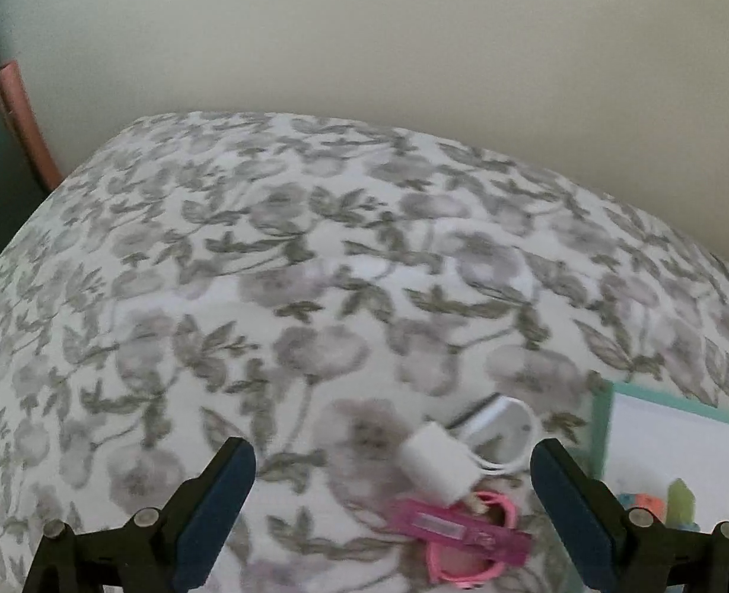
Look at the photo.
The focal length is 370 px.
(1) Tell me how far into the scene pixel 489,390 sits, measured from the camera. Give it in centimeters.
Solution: 23.6 cm.
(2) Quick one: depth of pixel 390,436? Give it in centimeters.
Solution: 22.1 cm.
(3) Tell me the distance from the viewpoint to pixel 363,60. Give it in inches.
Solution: 16.5 in.
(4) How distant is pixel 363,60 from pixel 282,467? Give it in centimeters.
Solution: 47.8 cm.
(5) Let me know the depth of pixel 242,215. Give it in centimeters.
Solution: 35.8 cm.
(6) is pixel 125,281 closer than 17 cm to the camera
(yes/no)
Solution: No.
